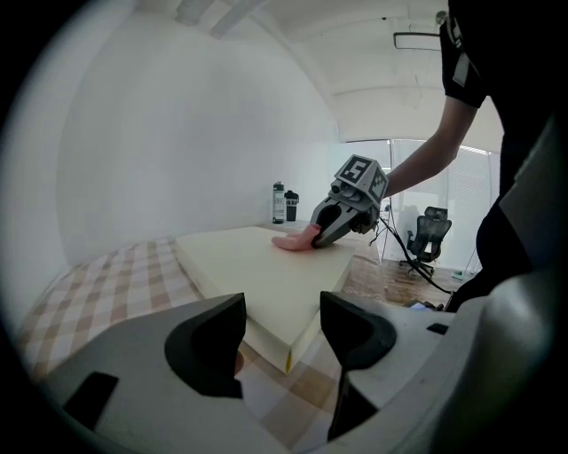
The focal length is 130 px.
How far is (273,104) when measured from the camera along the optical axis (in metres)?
0.732

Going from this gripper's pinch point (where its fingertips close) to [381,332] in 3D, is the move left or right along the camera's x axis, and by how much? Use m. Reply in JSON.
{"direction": "right", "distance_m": 0.032}

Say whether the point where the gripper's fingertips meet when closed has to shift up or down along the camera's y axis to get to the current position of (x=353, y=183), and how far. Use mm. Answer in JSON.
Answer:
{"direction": "up", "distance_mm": 130}

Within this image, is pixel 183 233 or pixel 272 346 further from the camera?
pixel 183 233

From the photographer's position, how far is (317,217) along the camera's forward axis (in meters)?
0.274

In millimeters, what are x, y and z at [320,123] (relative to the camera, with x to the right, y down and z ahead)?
(439, -1222, 1332)

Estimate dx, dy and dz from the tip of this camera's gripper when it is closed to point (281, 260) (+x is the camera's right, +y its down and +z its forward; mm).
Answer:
(-10, -12, 51)

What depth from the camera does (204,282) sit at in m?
0.132

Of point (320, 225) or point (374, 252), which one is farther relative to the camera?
point (374, 252)

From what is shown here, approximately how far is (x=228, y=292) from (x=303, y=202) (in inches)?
45.76

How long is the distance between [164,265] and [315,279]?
0.342 meters

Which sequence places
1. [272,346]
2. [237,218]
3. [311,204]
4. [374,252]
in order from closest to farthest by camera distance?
[272,346], [374,252], [237,218], [311,204]

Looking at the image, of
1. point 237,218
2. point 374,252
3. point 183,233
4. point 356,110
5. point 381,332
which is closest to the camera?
point 381,332

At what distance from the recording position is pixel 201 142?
0.465 meters

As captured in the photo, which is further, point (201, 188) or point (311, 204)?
point (311, 204)

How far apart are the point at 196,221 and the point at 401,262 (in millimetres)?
3148

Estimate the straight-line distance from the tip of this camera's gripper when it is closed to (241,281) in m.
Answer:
0.052

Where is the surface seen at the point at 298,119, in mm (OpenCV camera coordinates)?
(129, -933, 979)

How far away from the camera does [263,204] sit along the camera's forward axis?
82.1cm

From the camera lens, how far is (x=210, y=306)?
0.063 meters

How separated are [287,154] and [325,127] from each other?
102.4 centimetres

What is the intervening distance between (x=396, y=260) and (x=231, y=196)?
3032mm

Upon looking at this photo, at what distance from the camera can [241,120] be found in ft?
1.927

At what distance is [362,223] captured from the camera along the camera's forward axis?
0.813ft

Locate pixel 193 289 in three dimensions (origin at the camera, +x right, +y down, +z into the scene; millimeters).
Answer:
(-157, 110, 193)

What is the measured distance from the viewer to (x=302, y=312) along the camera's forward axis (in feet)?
0.322

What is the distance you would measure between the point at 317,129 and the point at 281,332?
170.2 centimetres
